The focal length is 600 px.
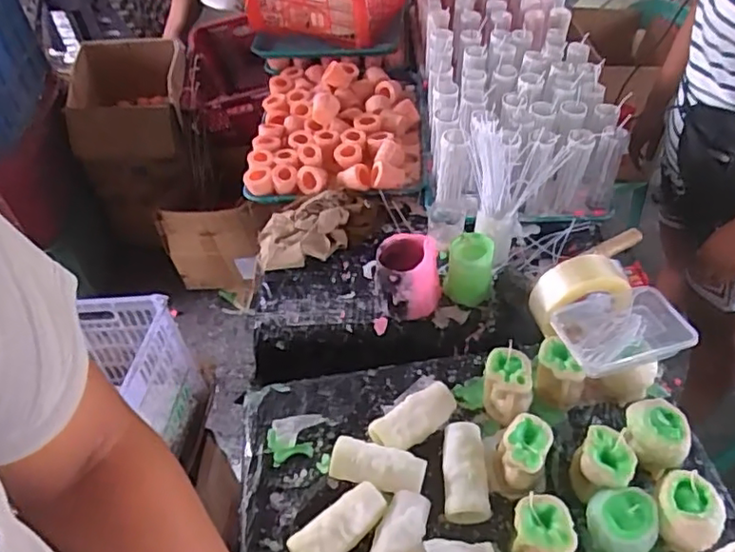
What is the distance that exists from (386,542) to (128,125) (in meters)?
1.378

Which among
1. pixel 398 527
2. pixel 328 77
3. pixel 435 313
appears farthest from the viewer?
pixel 328 77

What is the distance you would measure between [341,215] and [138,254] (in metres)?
1.140

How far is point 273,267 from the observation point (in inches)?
39.98

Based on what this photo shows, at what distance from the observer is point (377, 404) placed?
0.819 metres

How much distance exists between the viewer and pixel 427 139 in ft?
3.968

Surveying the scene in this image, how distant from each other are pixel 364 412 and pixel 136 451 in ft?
1.460

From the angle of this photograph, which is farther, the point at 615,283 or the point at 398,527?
the point at 615,283

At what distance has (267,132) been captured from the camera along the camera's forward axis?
3.883 feet

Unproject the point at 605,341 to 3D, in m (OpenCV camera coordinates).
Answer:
(0.305, 0.084, 0.756)

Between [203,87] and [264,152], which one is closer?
[264,152]

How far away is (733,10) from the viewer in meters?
0.926

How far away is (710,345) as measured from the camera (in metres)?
1.205

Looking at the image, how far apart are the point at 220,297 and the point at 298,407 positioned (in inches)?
41.02

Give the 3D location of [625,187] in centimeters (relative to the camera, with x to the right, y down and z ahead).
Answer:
(70.7, -24.1, 161.4)

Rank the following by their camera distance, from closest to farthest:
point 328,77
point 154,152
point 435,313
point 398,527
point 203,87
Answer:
1. point 398,527
2. point 435,313
3. point 328,77
4. point 154,152
5. point 203,87

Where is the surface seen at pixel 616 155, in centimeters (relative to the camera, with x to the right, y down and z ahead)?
(41.8, -20.2, 98.7)

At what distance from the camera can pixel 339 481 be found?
74.2 cm

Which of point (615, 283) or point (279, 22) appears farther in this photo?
point (279, 22)

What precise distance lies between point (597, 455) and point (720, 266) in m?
0.509

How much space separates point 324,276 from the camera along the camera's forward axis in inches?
38.78

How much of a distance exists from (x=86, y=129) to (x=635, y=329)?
152.5 cm

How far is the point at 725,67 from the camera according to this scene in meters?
0.955
